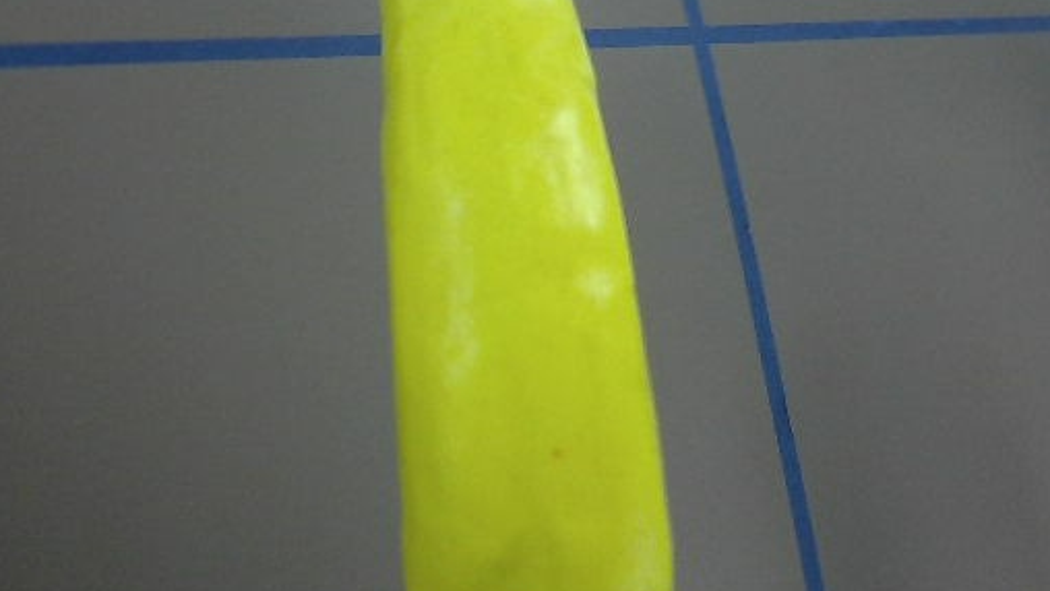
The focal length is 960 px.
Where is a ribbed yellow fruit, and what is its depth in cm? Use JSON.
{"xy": [530, 453], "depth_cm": 12.4}
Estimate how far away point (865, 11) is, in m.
0.55
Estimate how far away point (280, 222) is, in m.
0.40
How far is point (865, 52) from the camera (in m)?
0.54
